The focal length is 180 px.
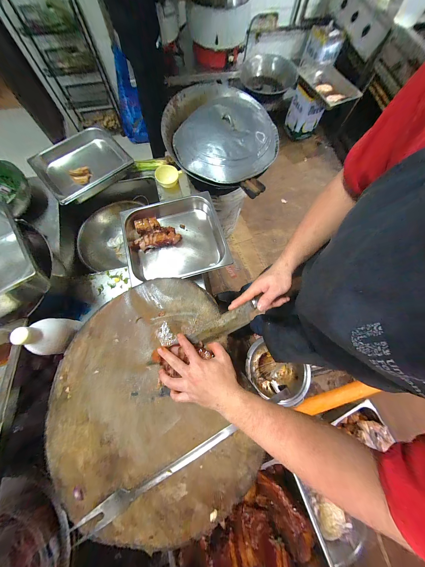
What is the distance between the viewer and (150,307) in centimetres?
43.0

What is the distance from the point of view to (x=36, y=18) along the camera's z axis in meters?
1.283

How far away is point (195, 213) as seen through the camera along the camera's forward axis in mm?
742

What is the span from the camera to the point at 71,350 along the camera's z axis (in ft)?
1.306

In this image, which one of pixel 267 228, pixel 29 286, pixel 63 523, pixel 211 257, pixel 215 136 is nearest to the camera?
pixel 63 523

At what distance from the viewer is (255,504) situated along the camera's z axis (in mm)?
447

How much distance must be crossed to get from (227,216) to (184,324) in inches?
38.98

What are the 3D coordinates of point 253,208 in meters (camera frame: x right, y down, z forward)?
(0.373, -0.683, 1.634)

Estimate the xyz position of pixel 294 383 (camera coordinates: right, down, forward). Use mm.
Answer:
(493, 602, 1079)

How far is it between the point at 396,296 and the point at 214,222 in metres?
0.620

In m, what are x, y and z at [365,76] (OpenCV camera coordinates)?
(1.356, -1.832, 1.582)

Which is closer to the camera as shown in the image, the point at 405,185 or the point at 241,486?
the point at 405,185

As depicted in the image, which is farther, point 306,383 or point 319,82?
point 319,82

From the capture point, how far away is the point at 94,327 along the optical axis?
1.350 ft

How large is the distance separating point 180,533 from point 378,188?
0.614 m

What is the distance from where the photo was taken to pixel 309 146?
198.9cm

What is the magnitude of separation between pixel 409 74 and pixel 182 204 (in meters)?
2.400

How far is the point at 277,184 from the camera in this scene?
5.869 ft

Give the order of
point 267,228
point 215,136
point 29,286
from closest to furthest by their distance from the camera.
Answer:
1. point 29,286
2. point 215,136
3. point 267,228

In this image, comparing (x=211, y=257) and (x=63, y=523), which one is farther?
(x=211, y=257)

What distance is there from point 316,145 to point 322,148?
0.320 ft

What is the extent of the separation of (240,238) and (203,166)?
0.786m

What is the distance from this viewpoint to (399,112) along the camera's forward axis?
0.236 metres
